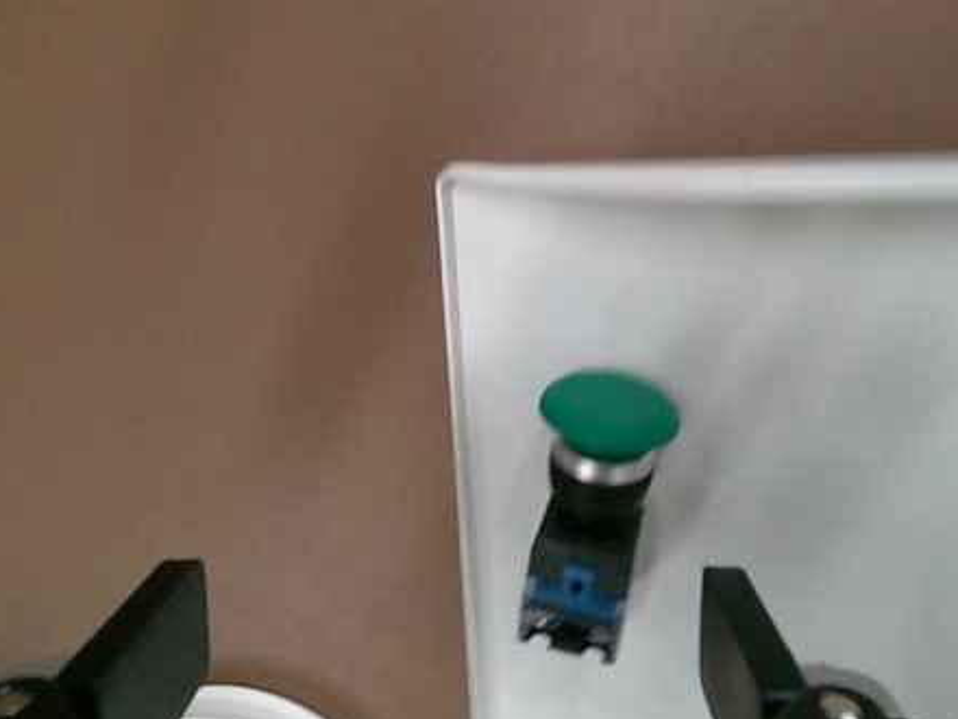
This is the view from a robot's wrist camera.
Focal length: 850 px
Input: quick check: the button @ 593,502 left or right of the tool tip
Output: right
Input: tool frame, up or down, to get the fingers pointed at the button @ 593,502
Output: down
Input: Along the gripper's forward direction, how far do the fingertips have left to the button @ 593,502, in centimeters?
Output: about 11.0 centimeters
